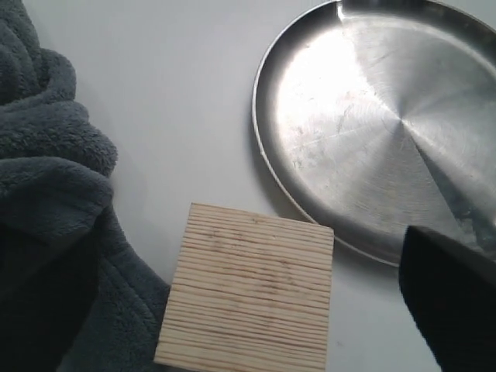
teleop check: sideways distance from claw to the towel at column 83, row 302? left 4.9 cm
